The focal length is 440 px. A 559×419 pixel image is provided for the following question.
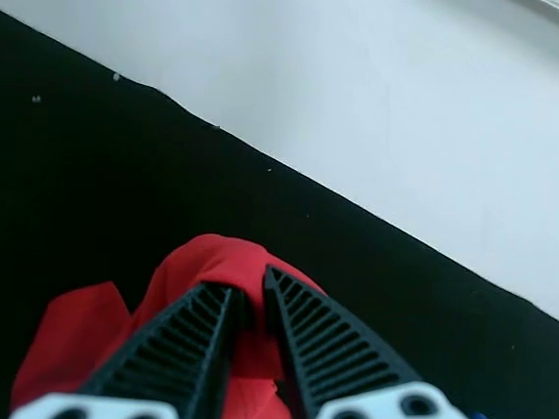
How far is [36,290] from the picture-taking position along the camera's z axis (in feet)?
1.115

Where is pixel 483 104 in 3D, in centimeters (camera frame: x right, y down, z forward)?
(17.0, -8.7, 37.0)

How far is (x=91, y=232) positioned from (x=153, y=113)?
123mm

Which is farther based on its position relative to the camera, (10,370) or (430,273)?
(430,273)

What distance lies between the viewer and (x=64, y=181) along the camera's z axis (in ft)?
1.226

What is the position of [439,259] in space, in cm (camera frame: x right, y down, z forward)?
(15.3, 4.8, 42.9)

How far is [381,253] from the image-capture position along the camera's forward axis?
42.0 centimetres

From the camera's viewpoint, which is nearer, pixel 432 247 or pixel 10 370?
pixel 10 370

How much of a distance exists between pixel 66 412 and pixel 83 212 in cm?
32.4

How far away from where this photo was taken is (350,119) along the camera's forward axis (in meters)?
0.396

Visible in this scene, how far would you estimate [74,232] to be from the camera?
36.2 cm

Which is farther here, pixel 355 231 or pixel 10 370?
pixel 355 231

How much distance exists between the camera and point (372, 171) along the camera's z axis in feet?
1.350

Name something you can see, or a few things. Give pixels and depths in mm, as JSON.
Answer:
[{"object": "white wall", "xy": [361, 88], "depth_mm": 383}]

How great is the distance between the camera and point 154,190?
38.5 centimetres

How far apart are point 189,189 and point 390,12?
224 mm

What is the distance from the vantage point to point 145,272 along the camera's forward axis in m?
0.358
